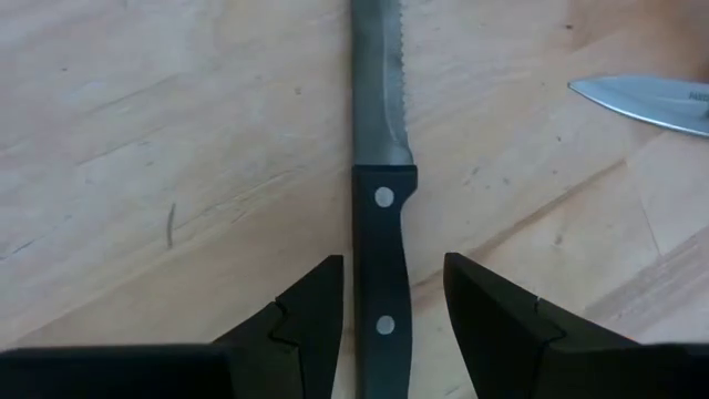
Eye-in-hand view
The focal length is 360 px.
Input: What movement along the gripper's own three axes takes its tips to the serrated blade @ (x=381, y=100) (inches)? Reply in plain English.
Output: 0 in to the left, 2 in up and 1 in forward in the gripper frame.
